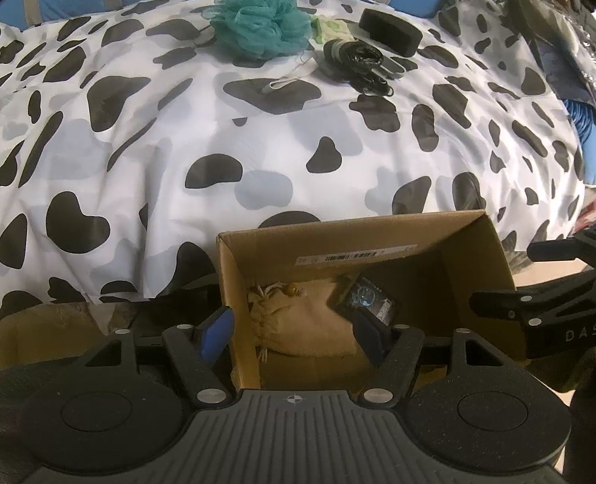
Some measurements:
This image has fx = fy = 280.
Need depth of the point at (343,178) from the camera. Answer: I'd say 26.2cm.
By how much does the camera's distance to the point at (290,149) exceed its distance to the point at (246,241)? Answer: by 4.5cm
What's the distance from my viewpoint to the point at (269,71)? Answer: I'd estimate 29.9cm.
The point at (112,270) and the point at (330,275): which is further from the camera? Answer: I think the point at (330,275).
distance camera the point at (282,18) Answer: Close to 26.8cm.
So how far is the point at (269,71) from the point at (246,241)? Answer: Straight line: 22.9cm.
